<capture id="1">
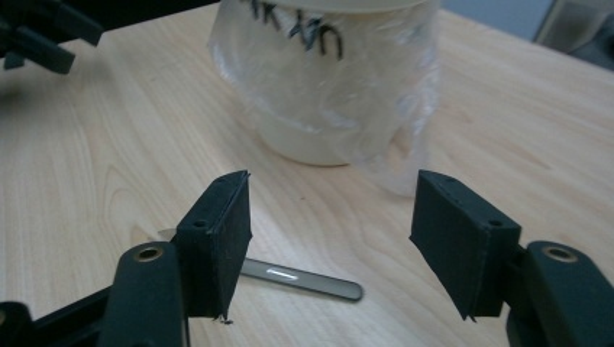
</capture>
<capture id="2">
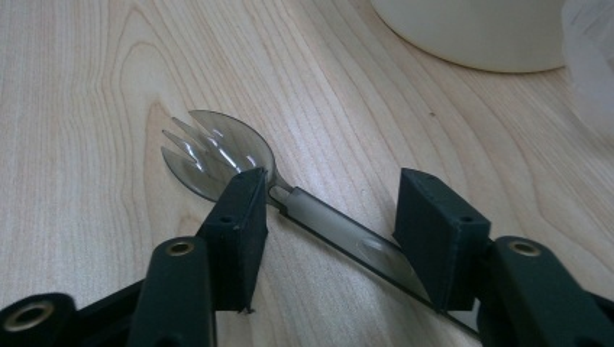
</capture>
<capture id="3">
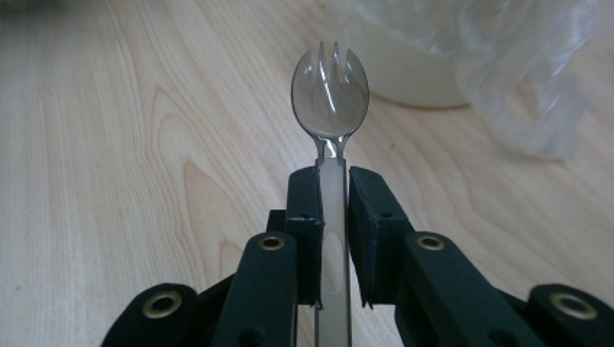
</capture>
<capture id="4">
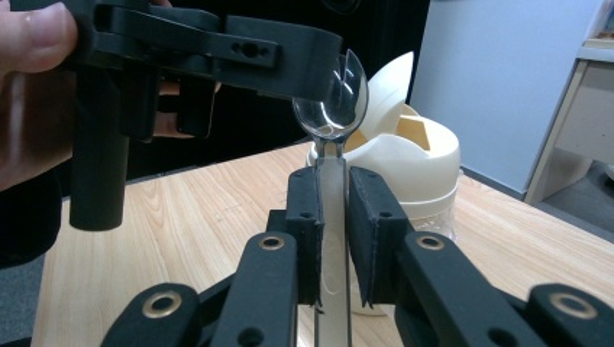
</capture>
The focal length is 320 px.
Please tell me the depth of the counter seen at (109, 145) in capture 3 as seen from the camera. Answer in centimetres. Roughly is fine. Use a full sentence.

The image puts the counter seen at (109, 145) in capture 3 at a depth of 19 cm.

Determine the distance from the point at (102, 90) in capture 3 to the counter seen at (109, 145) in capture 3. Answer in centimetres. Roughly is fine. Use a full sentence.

Measured point to point, the point at (102, 90) in capture 3 and the counter seen at (109, 145) in capture 3 are 5 cm apart.

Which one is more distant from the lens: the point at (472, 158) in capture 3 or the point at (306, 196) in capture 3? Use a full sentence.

Comparing the point at (306, 196) in capture 3 and the point at (472, 158) in capture 3, the more distant object is the point at (472, 158) in capture 3.

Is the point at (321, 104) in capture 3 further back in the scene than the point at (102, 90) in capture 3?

No.

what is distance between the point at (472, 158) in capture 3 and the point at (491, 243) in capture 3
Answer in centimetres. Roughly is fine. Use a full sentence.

From the point at (472, 158) in capture 3 to the point at (491, 243) in capture 3 it is 5 cm.

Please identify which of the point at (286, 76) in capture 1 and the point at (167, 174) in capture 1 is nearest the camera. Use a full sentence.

From the camera's viewpoint, the closer of the point at (286, 76) in capture 1 and the point at (167, 174) in capture 1 is the point at (286, 76) in capture 1.

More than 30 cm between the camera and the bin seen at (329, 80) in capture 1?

No.

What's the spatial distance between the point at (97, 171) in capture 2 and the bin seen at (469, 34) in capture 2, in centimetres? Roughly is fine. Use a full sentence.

The distance from the point at (97, 171) in capture 2 to the bin seen at (469, 34) in capture 2 is 16 cm.

